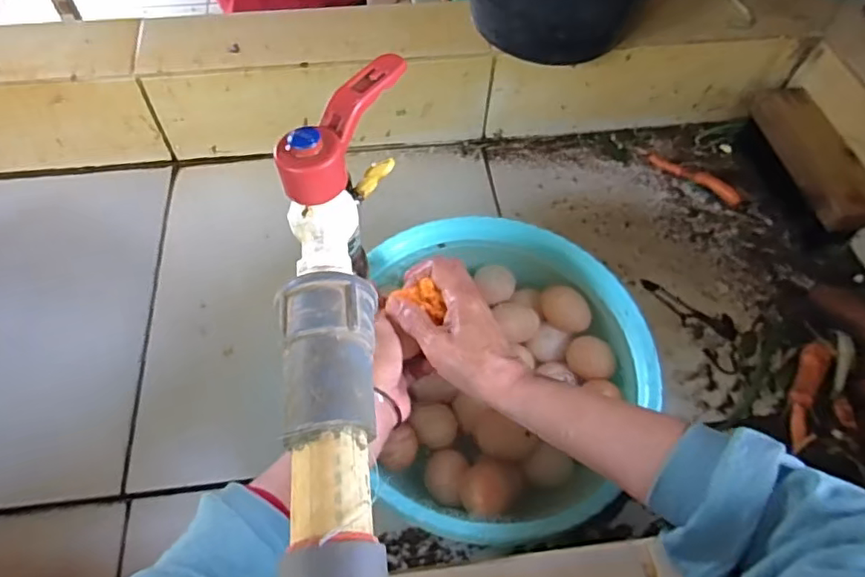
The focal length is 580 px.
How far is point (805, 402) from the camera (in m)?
0.557
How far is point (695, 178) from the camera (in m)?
0.719
